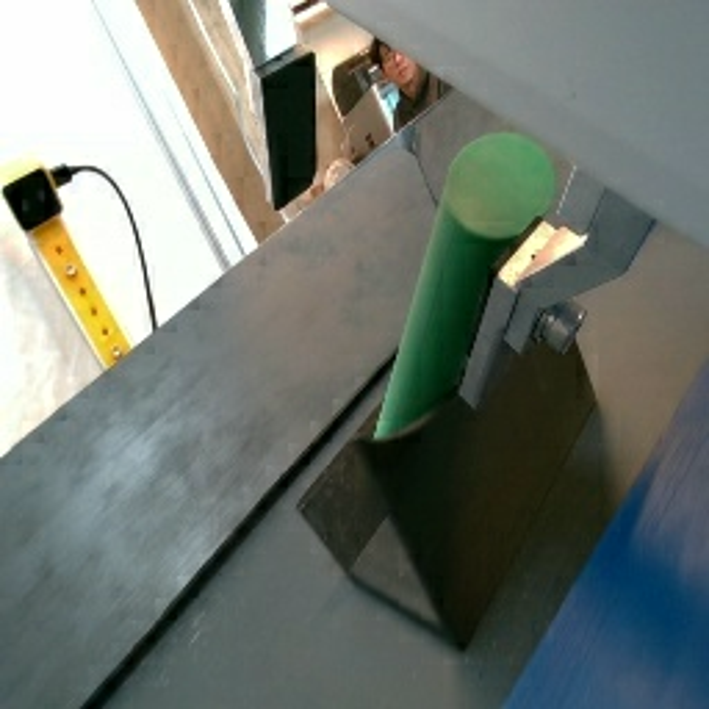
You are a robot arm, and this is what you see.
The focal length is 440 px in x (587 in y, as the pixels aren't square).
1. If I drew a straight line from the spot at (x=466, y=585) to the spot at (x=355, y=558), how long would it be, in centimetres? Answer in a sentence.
As the crow flies, the spot at (x=466, y=585) to the spot at (x=355, y=558) is 7.7 cm.
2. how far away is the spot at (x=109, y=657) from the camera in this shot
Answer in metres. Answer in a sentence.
The estimated depth of the spot at (x=109, y=657) from the camera is 0.298 m.
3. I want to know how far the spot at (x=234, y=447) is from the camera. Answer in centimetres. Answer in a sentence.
Relative to the camera, the spot at (x=234, y=447) sits at a depth of 37.9 cm.
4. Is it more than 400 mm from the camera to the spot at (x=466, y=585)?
nope
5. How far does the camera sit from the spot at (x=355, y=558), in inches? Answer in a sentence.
The spot at (x=355, y=558) is at a depth of 9.0 in.
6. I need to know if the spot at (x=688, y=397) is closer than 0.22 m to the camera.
yep
